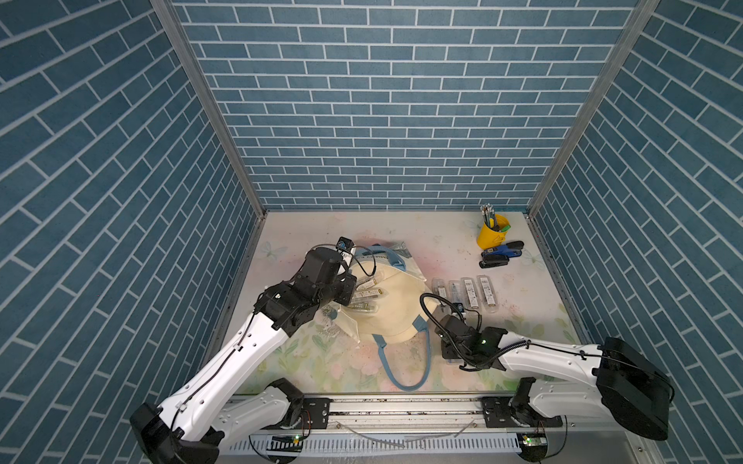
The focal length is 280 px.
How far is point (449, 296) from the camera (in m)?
0.97
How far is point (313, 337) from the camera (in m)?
0.89
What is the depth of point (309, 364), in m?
0.84
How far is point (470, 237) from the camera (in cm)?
116.0
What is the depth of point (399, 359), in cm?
84.8
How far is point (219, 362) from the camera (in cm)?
42.5
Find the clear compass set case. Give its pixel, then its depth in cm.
(439, 285), 99.3 cm
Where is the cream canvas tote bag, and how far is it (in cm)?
(407, 309), 92.3 cm
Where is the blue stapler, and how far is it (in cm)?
(514, 248), 107.6 cm
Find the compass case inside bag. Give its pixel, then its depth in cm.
(359, 294), 93.3 cm
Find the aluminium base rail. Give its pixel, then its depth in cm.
(257, 430), 72.3 cm
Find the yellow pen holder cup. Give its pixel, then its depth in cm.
(488, 238), 104.6 cm
